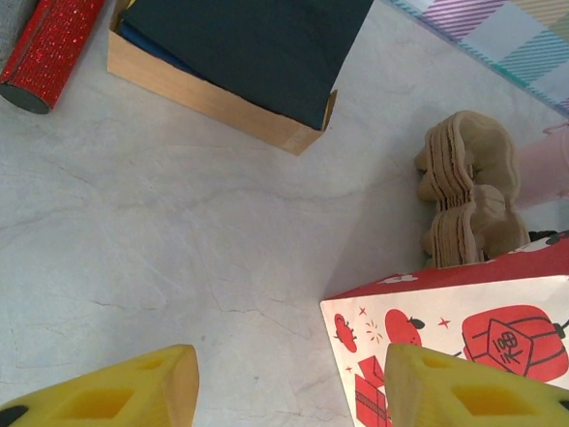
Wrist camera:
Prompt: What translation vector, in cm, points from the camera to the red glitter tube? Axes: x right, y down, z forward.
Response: -19.3, -10.8, 28.6

